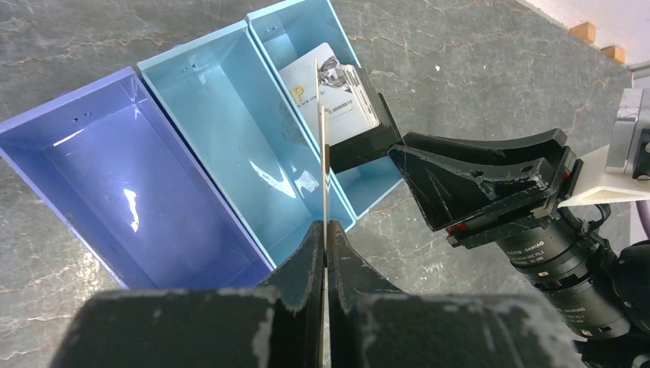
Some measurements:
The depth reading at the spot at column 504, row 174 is 220 mm.
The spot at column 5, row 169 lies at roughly 214 mm from the camera.
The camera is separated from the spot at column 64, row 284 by 229 mm.
